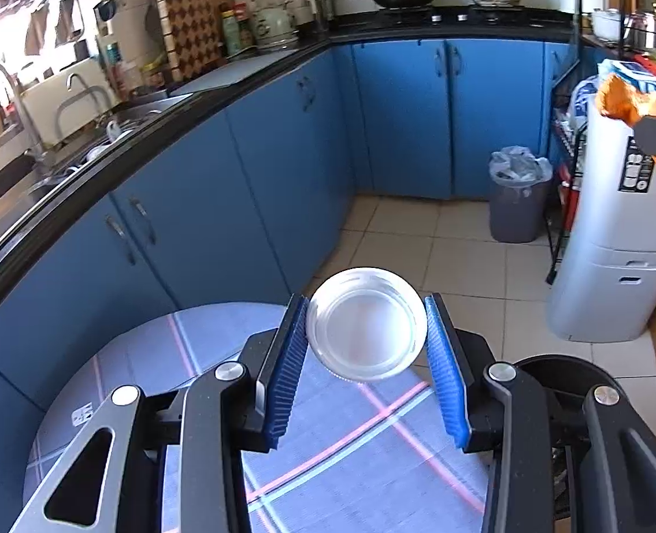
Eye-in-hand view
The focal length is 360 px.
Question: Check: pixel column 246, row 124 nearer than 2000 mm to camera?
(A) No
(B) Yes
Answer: B

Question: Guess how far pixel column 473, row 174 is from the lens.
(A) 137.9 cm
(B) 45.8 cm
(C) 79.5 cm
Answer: A

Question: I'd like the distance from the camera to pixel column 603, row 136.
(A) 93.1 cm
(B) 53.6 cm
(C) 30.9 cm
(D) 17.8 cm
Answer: B

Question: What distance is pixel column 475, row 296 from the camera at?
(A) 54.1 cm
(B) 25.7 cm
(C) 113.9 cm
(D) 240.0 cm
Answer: C

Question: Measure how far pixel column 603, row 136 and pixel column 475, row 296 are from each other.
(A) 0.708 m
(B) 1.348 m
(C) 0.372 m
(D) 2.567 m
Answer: A

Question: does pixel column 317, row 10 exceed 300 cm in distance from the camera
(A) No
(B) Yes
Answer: A

